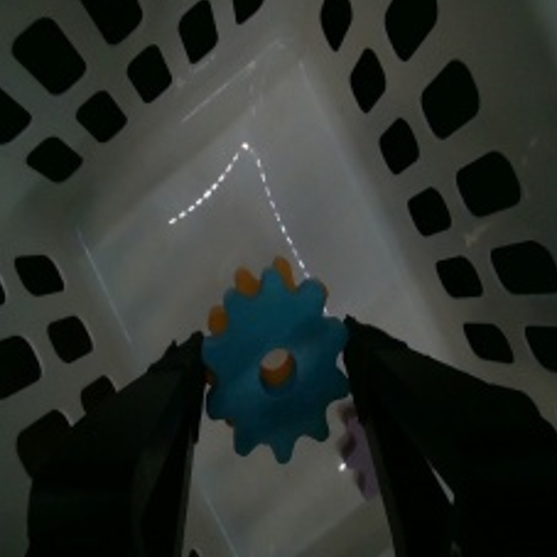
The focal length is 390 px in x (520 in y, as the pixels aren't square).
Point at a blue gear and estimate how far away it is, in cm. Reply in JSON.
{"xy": [283, 317], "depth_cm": 12.3}
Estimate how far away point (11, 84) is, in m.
0.130
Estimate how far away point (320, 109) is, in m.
0.203
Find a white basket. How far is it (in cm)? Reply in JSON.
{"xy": [278, 136], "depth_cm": 20.4}
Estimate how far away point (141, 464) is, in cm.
7.7
